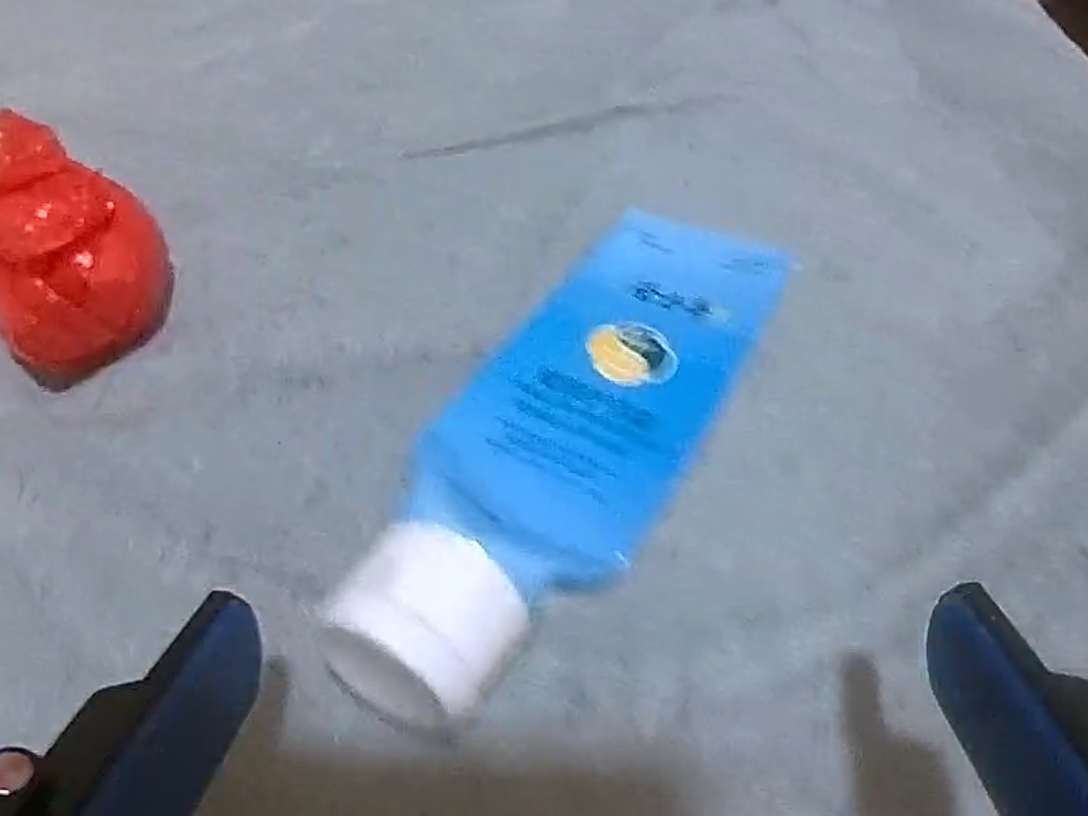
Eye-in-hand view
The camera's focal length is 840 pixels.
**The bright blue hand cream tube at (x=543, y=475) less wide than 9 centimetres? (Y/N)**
Y

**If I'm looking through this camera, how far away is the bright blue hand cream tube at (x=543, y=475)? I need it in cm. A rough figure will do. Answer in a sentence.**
From the lens, the bright blue hand cream tube at (x=543, y=475) is about 15 centimetres away.

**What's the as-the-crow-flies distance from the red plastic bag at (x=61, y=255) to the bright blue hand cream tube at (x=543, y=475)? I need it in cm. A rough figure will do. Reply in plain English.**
Straight-line distance, the red plastic bag at (x=61, y=255) to the bright blue hand cream tube at (x=543, y=475): 13 centimetres.

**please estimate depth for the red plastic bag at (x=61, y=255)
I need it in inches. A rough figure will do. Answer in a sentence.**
In camera coordinates, the red plastic bag at (x=61, y=255) has a depth of 7 inches.

